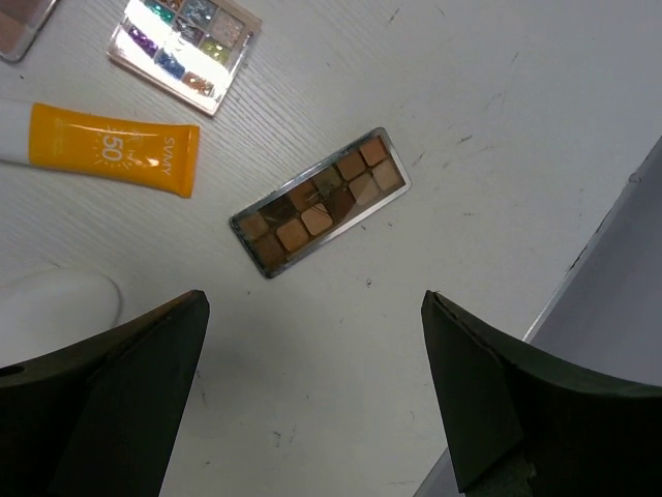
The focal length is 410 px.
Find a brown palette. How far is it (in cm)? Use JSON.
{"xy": [341, 191], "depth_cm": 29.6}
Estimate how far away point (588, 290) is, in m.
0.389
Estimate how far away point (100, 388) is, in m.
0.081
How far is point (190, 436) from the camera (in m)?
0.298
